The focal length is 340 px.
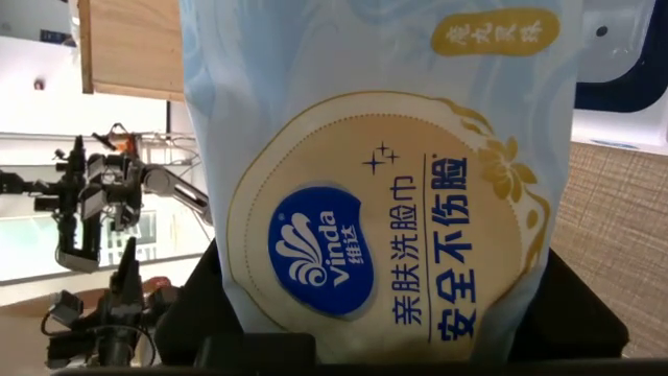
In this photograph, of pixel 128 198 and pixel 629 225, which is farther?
pixel 128 198

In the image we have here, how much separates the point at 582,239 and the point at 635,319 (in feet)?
0.16

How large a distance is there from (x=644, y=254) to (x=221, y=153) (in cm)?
22.9

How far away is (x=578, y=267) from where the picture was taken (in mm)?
211

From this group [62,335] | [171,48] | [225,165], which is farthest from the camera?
[171,48]

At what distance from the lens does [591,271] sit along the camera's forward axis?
20.6cm

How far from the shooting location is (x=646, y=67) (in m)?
0.14

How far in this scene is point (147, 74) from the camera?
0.69 metres

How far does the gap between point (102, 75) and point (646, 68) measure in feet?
2.56

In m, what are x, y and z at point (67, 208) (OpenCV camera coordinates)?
(-0.972, 0.070, 1.236)

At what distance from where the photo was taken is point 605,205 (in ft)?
0.65

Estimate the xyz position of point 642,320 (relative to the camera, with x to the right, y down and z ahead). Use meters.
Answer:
(0.171, 0.072, 0.187)

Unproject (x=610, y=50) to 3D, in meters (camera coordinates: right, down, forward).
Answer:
(0.120, -0.060, 0.146)

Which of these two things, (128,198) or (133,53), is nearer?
(133,53)

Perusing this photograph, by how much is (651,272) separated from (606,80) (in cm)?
11.1

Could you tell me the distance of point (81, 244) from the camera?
49.98 inches

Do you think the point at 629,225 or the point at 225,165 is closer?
the point at 225,165

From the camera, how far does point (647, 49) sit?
0.468 ft

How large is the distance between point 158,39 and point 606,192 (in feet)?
2.49

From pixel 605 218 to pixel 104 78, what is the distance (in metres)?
0.79

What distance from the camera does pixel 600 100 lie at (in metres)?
0.15

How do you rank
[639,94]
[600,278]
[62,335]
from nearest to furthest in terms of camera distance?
[639,94] < [600,278] < [62,335]

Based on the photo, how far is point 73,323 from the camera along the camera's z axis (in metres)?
0.53
